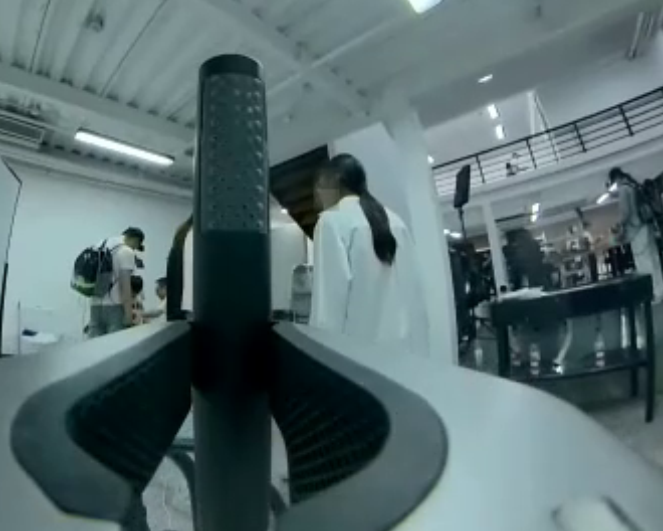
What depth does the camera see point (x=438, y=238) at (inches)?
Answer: 97.9in.
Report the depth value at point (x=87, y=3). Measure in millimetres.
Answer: 1039mm.
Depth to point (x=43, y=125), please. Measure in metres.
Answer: 2.011m.
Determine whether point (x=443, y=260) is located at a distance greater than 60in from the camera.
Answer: Yep.
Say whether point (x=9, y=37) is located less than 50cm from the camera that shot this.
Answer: Nope.
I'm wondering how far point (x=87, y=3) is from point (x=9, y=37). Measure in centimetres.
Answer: 87.3cm.
